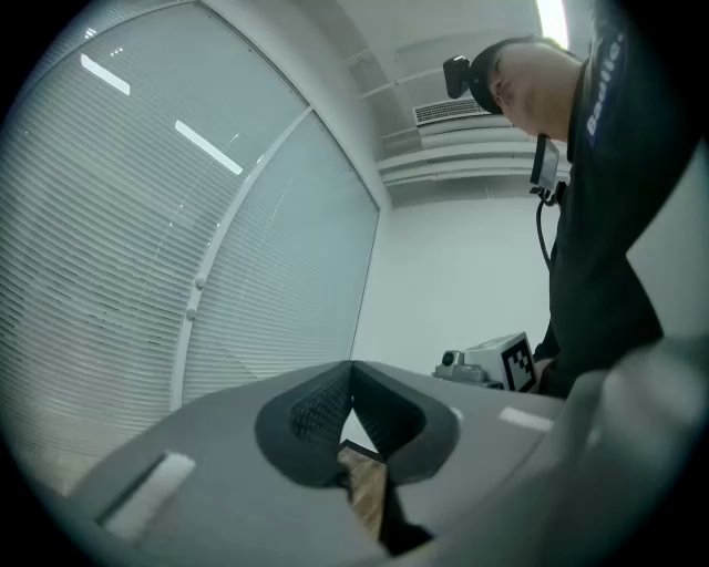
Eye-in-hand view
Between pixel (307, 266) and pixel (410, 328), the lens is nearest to pixel (307, 266).
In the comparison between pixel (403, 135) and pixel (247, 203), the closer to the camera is pixel (247, 203).
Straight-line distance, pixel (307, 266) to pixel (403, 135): 166.5 centimetres.
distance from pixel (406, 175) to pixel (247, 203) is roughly 138.7 centimetres
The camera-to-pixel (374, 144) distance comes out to 130.2 centimetres.
